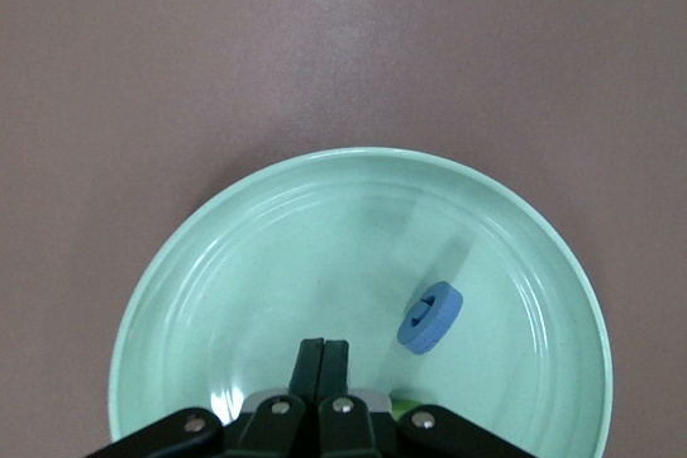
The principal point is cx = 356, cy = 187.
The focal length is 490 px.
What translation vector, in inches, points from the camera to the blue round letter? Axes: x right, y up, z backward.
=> (1.1, -2.0, -7.6)
